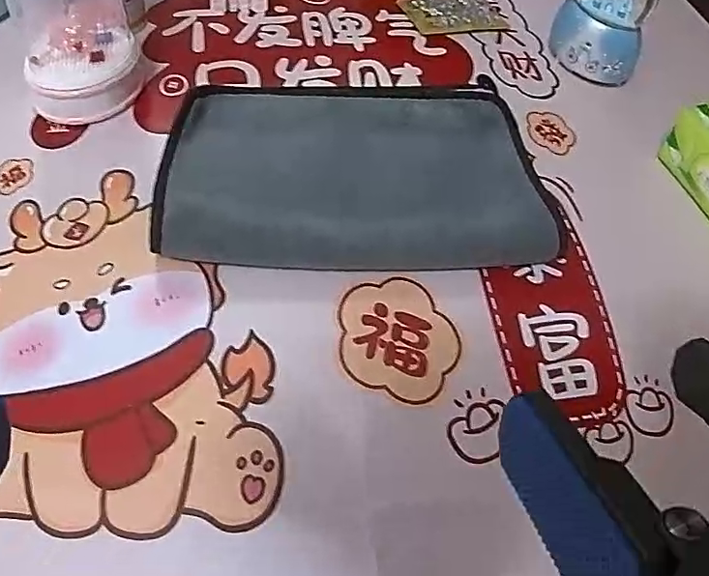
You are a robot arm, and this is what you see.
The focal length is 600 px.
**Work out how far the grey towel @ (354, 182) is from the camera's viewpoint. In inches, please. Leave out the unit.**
17.4

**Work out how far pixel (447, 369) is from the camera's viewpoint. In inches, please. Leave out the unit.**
15.0

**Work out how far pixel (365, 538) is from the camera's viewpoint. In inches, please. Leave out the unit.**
12.4

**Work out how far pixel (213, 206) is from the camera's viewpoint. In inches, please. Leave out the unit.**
15.6

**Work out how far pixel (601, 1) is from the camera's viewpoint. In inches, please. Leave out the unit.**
20.7

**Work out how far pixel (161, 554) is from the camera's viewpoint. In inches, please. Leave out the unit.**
11.5

